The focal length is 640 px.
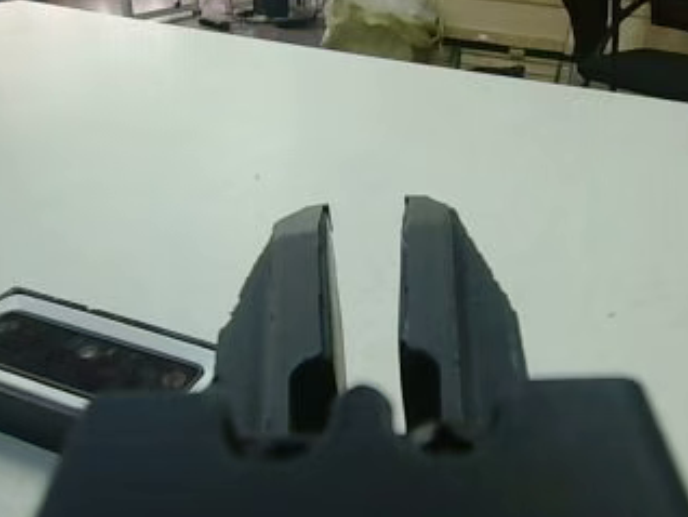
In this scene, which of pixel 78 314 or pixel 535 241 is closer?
pixel 78 314

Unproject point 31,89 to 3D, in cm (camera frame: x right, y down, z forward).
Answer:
(-27.8, -15.1, 58.5)

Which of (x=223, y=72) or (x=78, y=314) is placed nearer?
(x=78, y=314)

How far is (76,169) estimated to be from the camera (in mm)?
422

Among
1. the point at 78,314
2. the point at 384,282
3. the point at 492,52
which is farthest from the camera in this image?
the point at 492,52

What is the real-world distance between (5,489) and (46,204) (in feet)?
0.694

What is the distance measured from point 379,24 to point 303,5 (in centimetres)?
181.3

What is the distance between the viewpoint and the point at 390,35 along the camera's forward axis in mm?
2554

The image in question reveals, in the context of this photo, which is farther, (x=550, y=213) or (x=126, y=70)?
(x=126, y=70)

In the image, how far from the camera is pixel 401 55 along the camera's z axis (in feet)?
8.517

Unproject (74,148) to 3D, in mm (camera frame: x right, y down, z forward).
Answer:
(-188, -78, 460)

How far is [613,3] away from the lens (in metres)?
2.154

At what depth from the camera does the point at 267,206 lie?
0.384 metres

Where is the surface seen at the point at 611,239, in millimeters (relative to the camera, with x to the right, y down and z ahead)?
(152, -11, 357)

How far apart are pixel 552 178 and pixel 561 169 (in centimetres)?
1.9

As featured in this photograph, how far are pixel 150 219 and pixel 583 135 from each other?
0.350 m

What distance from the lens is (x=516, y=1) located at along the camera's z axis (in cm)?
258.0

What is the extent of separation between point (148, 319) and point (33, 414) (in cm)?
7.4

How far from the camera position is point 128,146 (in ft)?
1.518

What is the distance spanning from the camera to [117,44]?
0.770m

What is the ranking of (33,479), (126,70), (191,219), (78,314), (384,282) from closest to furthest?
(33,479), (78,314), (384,282), (191,219), (126,70)

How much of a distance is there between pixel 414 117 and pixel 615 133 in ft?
0.557

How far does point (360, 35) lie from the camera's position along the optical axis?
259.4 centimetres
